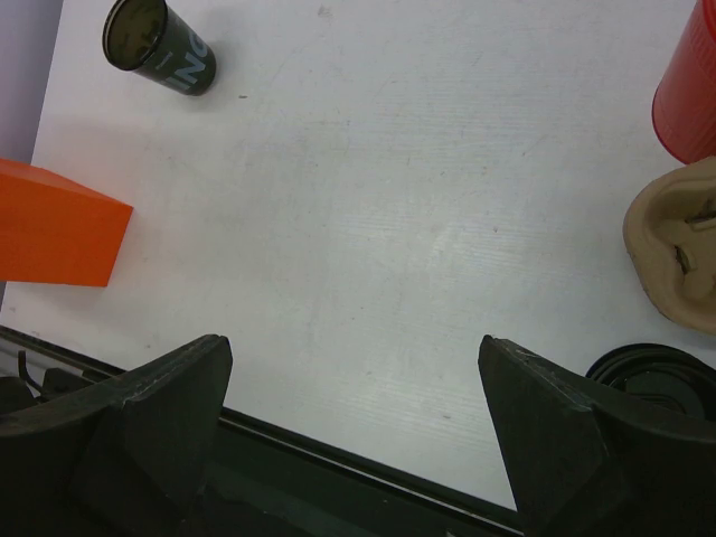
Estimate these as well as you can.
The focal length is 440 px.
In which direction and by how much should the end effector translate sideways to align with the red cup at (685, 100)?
right by 21 centimeters
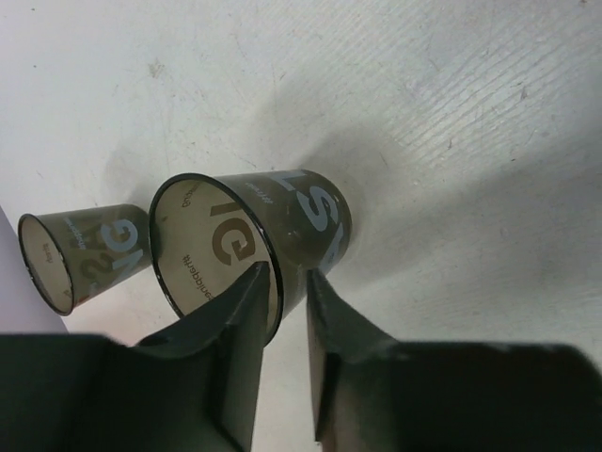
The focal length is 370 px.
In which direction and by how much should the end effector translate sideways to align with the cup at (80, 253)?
left by 16 centimeters
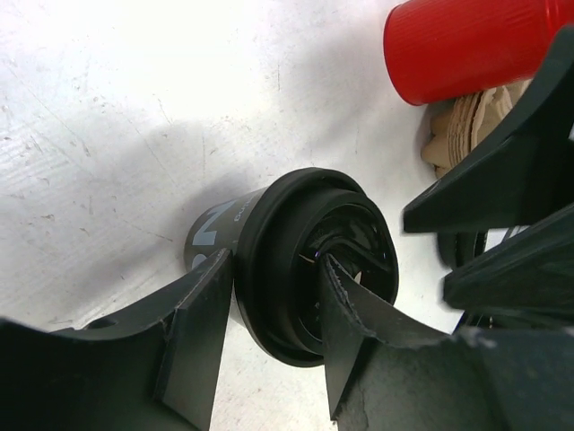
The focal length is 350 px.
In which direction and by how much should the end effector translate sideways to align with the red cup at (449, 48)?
right by 15 centimeters
